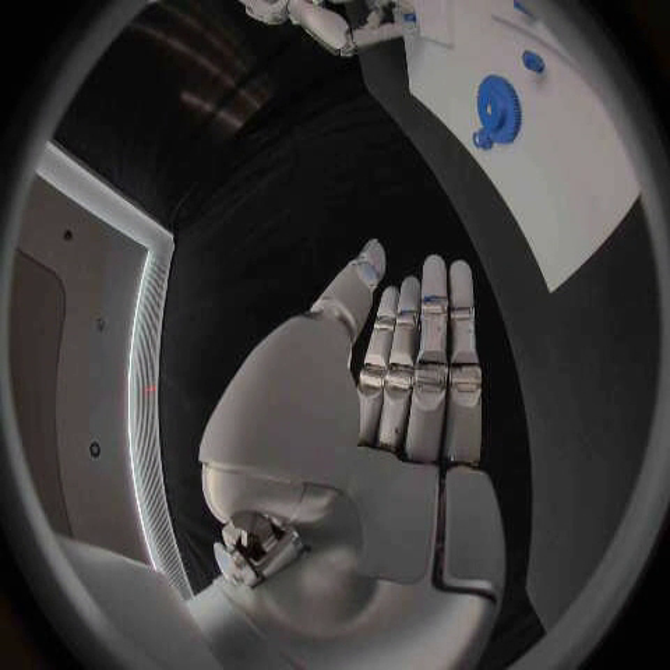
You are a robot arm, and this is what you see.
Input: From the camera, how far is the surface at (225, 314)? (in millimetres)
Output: ~996 millimetres
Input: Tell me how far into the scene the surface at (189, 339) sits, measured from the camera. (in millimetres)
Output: ~1102 millimetres
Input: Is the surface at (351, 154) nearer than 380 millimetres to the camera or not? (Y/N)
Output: N
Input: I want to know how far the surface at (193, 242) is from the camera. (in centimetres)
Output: ~128.2 centimetres
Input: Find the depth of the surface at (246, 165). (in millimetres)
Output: ~1184 millimetres
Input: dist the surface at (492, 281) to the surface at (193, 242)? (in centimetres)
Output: ~190.4 centimetres
